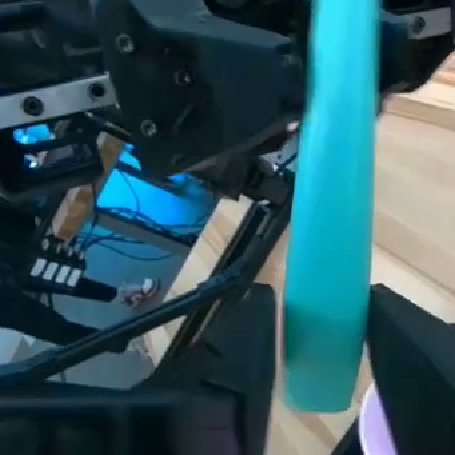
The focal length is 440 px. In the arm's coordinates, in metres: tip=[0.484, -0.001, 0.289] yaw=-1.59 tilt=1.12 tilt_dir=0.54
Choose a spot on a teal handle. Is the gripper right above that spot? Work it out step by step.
Teal handle: pixel (323, 348)
Spot straight below the gripper: (331, 307)
Gap right in the picture ≈ 0.002 m
Gap up in the picture ≈ -0.011 m
Picture right, in the arm's axes = (cos(yaw), sin(yaw)) = (cos(-1.59), sin(-1.59)) = (-0.019, -1.000)
Picture up, in the arm's axes = (-sin(yaw), cos(yaw)) = (1.000, -0.019)
Move = gap right × picture right + gap up × picture up = 0.002 × (-0.019, -1.000) + (-0.011) × (1.000, -0.019) = (-0.011, -0.002) m
Goal = tip + move = (0.484, -0.001) + (-0.011, -0.002) = (0.473, -0.003) m
Length of the move = √((-0.011)² + (-0.002)²) = 0.011 m
Lined up (within 0.02 m)? 0.011 < 0.02, so yes
